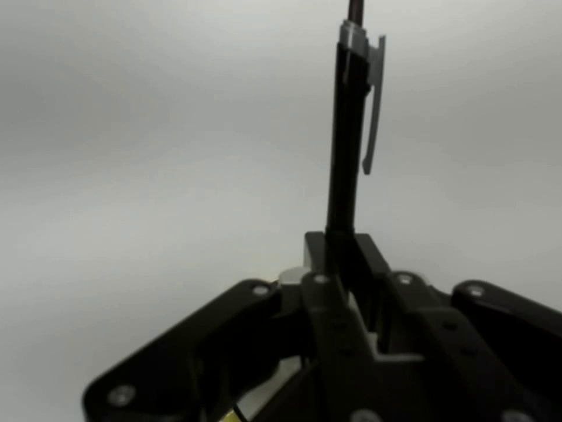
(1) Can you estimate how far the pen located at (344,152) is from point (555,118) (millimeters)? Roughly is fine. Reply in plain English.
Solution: Roughly 290 mm in a straight line.
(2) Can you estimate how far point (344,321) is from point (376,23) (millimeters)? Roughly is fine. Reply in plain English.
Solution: Roughly 317 mm in a straight line.
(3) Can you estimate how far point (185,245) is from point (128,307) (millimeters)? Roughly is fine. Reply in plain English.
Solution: Roughly 62 mm in a straight line.
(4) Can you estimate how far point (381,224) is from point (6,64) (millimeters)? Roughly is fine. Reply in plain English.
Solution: Roughly 318 mm in a straight line.
